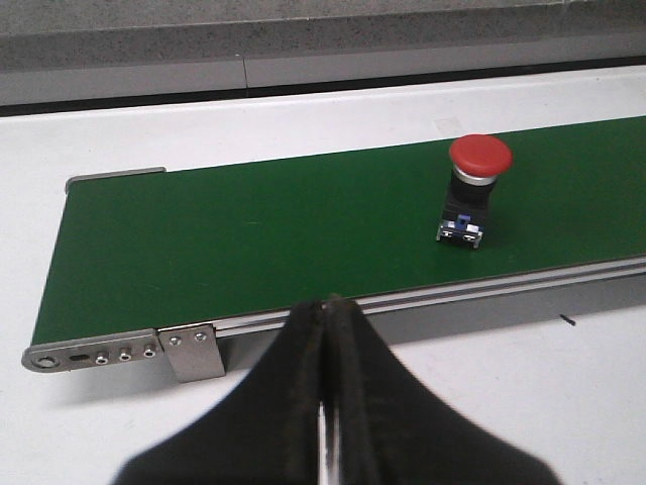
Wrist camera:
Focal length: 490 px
Where should a robot be, left or right of the red button at <480, 156>, to push it away from the side edge of the picture it's nearest?
Answer: Right
Going by the picture, should the red button at <480, 156> be shifted right or left to make it more off-centre?
Answer: Right
